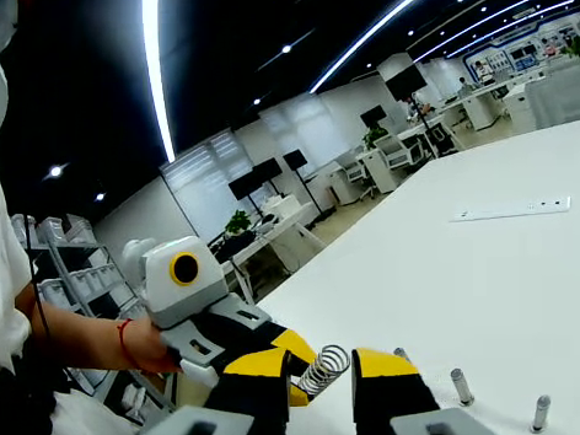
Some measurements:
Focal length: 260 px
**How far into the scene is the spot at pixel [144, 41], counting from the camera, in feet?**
4.5

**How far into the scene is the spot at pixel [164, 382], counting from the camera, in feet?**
6.5

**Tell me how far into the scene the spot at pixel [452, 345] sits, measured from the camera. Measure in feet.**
0.8

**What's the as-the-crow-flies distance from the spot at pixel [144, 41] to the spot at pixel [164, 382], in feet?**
9.8

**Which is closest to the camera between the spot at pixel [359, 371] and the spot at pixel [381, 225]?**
spot at pixel [359, 371]

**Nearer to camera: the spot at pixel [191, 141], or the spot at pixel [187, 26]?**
spot at pixel [187, 26]

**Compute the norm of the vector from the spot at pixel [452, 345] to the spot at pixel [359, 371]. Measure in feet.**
0.8

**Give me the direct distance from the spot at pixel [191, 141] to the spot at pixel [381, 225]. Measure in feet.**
15.6

